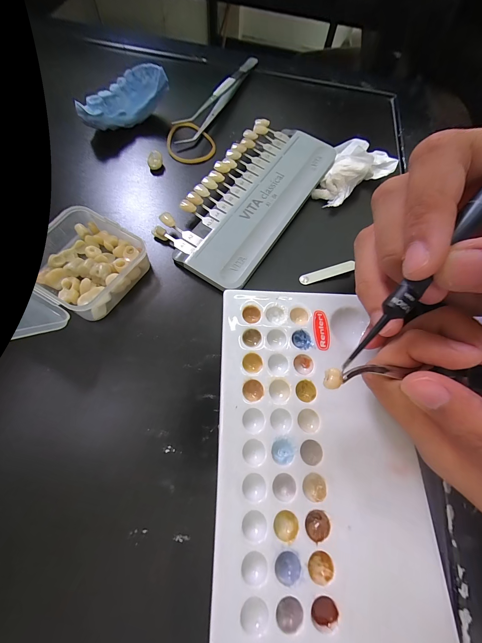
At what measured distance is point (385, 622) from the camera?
0.325 ft

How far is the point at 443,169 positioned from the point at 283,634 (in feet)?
0.565

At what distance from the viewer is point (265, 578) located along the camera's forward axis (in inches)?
3.99

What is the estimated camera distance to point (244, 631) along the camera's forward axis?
9.5cm

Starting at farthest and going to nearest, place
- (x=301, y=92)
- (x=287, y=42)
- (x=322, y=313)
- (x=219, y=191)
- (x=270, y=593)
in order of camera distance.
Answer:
1. (x=287, y=42)
2. (x=301, y=92)
3. (x=219, y=191)
4. (x=322, y=313)
5. (x=270, y=593)

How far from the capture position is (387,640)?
0.320 ft

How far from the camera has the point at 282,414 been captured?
125mm

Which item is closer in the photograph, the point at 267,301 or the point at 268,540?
the point at 268,540

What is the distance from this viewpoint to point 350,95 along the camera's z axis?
25.0cm

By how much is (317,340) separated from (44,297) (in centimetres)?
14.3

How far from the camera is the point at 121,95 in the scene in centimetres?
19.7

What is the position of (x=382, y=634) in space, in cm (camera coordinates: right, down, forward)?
(5.4, 11.9, 9.8)

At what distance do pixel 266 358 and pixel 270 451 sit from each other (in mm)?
44

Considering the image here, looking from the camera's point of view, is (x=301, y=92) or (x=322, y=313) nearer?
(x=322, y=313)

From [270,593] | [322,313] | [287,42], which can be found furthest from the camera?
[287,42]

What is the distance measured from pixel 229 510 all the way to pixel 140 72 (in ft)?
0.951

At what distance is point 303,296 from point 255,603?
136 mm

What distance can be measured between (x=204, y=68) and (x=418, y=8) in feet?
0.734

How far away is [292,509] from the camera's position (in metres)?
0.110

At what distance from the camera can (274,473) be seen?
115mm

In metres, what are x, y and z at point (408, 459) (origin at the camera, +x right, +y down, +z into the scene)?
(0.078, 0.064, 0.120)

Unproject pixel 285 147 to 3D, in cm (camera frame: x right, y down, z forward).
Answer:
(3.4, -13.5, 20.0)

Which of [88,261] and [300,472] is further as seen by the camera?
[88,261]
